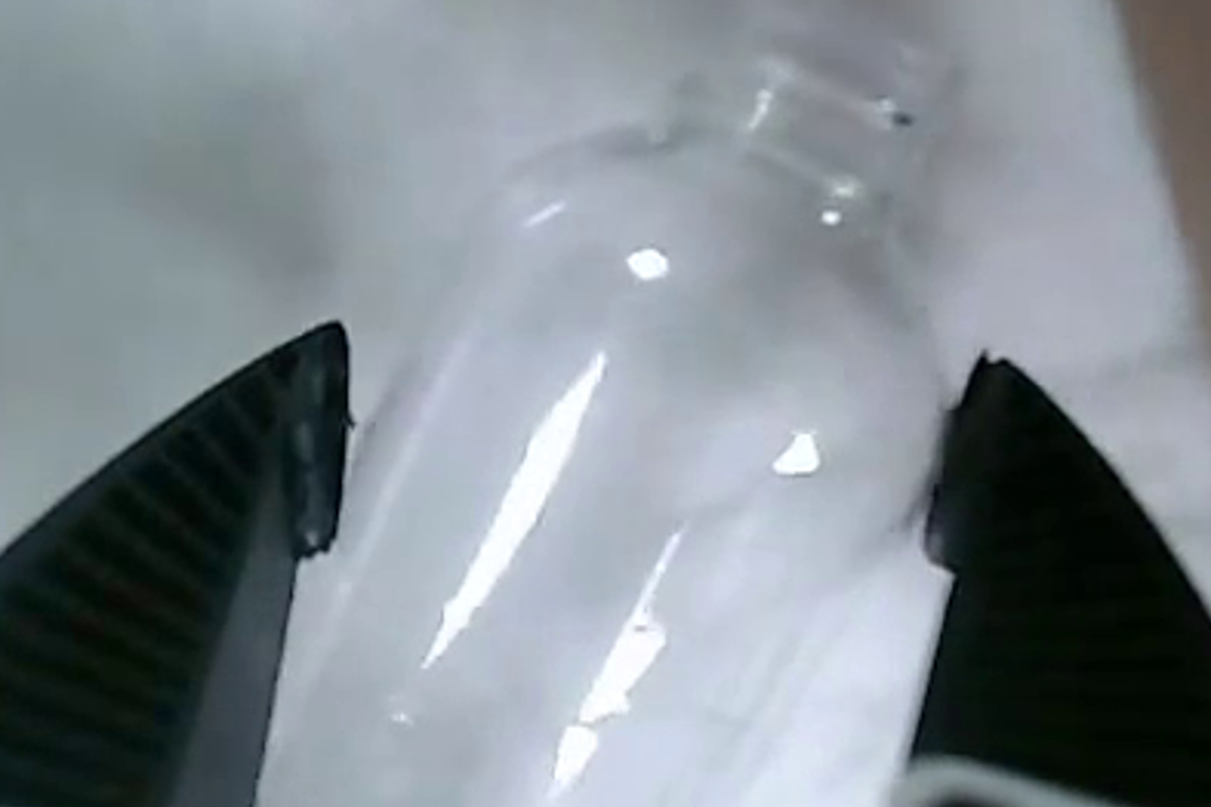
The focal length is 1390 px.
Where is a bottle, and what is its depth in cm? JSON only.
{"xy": [651, 438], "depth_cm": 14.7}
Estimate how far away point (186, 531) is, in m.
0.108
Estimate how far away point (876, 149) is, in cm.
13.9
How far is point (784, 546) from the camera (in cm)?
15.0
